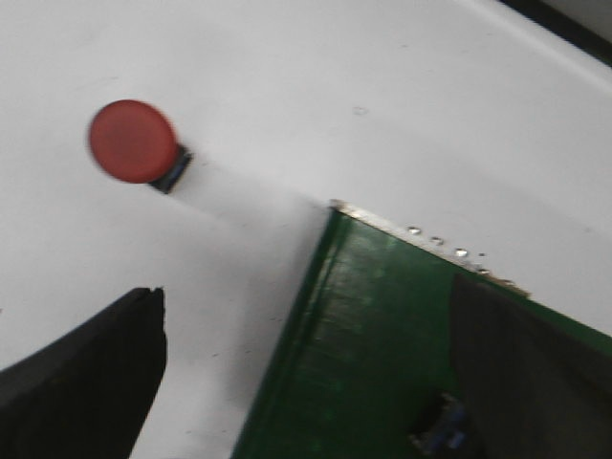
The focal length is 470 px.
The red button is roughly 0.039 metres across.
